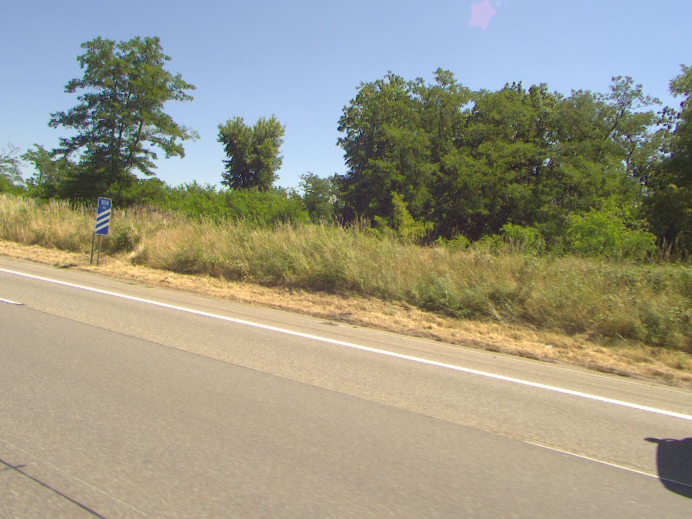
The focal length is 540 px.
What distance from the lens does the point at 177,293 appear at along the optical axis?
60.9 ft

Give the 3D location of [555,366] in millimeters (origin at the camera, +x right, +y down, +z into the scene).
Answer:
(4710, 2312, 12292)

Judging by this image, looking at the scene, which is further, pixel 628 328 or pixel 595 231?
pixel 595 231

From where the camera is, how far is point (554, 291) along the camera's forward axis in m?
15.4

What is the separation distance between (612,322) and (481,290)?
3592 millimetres

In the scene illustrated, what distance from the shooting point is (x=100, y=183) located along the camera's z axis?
39.3 meters

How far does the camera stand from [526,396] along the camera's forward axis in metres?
8.13

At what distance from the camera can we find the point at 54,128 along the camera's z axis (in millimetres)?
40559

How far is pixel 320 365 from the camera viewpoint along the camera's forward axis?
27.5ft

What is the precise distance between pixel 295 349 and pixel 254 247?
11400 millimetres

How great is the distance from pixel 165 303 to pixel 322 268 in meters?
5.59

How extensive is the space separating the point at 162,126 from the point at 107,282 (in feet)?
74.4

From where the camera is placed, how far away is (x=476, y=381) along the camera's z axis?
29.5 feet

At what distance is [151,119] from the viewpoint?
1540 inches

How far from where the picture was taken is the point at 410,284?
17.1 m

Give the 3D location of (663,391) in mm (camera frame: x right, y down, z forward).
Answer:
(6189, 2492, 10710)

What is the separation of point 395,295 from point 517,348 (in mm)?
4578

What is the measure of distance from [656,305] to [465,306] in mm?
4856

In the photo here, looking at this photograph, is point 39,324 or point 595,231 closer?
point 39,324

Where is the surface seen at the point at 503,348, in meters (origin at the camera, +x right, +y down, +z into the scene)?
(3.86, 2.11, 13.42)

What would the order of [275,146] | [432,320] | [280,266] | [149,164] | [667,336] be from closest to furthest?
1. [667,336]
2. [432,320]
3. [280,266]
4. [149,164]
5. [275,146]

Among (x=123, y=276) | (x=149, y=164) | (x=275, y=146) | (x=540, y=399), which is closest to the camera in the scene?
(x=540, y=399)

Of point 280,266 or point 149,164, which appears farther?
point 149,164
